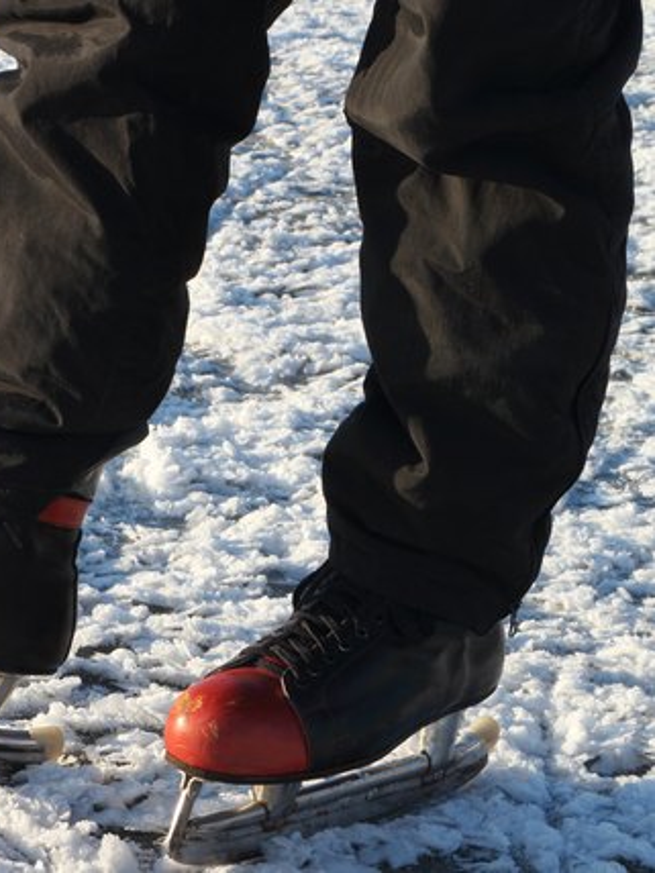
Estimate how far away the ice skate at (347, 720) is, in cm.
277.2
